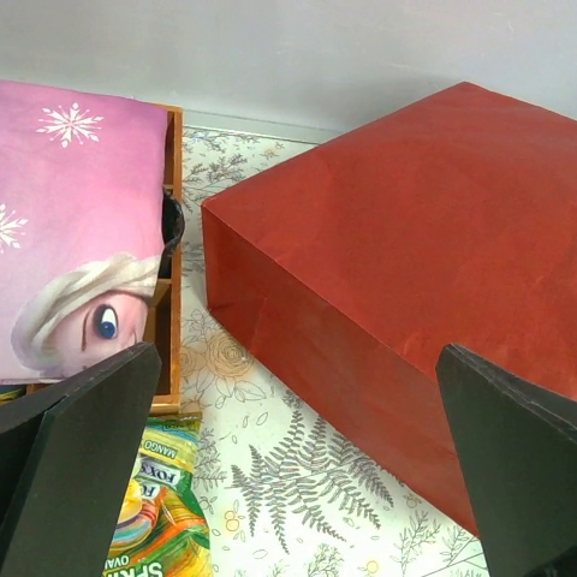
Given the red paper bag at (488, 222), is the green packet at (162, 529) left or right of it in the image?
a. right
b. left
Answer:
b
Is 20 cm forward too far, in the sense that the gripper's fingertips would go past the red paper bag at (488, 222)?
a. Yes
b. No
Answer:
a
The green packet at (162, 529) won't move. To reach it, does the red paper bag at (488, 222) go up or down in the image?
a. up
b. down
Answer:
b
